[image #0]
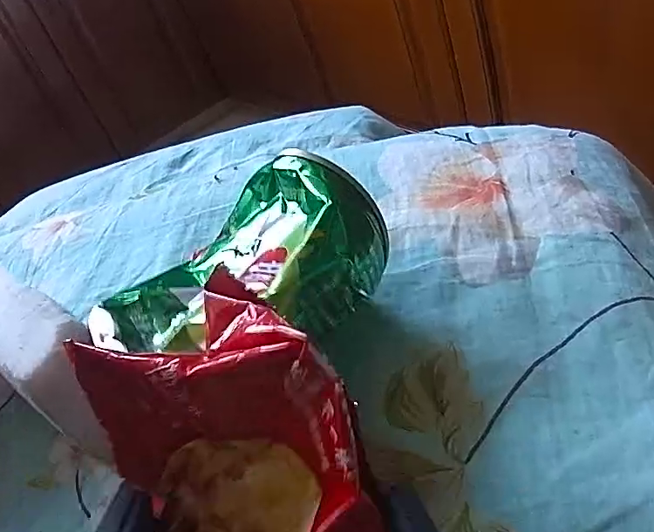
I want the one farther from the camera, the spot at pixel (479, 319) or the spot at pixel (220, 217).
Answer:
The spot at pixel (220, 217).
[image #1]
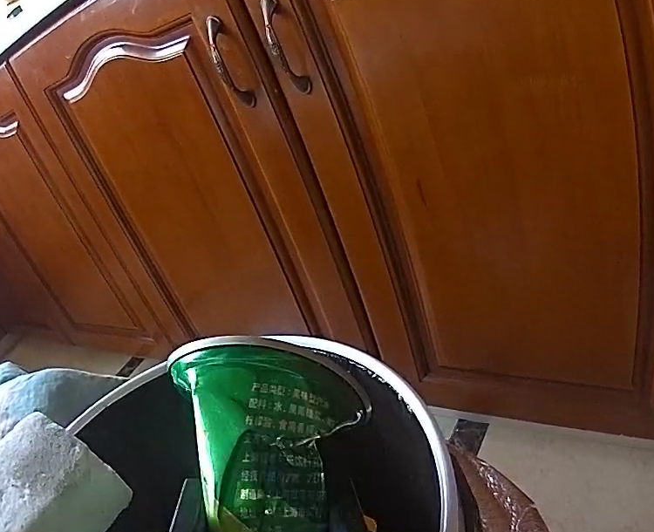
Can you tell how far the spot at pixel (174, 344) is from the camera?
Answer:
Approx. 97.0 cm.
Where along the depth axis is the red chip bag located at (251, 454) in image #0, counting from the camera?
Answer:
Approx. 9.9 cm.
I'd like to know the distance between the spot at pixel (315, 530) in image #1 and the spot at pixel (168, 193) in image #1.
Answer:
Approx. 68.8 cm.
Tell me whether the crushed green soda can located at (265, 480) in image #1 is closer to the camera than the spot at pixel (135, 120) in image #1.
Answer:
Yes.
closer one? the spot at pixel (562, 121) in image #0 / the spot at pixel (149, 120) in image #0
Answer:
The spot at pixel (562, 121) in image #0.
